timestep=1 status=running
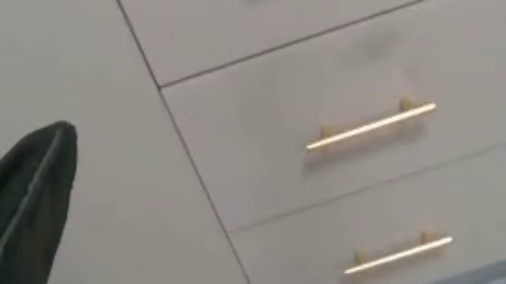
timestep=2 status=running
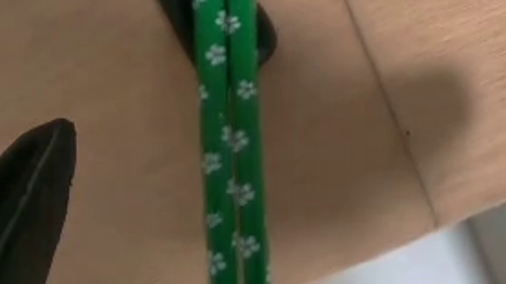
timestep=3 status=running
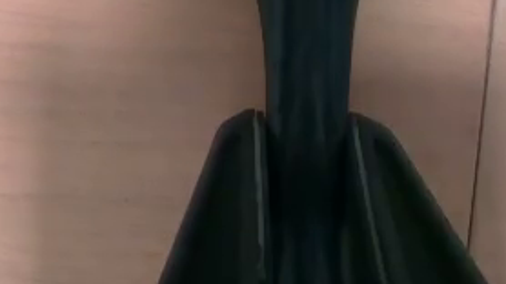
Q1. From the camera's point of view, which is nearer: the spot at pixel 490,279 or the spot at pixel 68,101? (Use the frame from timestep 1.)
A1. The spot at pixel 68,101.

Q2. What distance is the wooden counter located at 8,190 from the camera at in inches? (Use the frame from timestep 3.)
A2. 5.6 in.

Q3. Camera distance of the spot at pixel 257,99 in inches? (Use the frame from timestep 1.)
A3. 26.0 in.

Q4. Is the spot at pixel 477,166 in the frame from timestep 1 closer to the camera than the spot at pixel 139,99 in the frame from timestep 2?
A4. No.

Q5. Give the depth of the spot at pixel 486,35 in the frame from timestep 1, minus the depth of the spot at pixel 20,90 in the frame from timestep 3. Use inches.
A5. 20.2 in.

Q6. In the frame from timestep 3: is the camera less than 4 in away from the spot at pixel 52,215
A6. No.

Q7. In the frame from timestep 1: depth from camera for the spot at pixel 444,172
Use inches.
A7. 30.2 in.

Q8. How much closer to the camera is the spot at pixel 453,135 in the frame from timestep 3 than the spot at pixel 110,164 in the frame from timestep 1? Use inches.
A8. 20.8 in.

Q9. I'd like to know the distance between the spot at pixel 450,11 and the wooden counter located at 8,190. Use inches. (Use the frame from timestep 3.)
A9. 4.6 in.

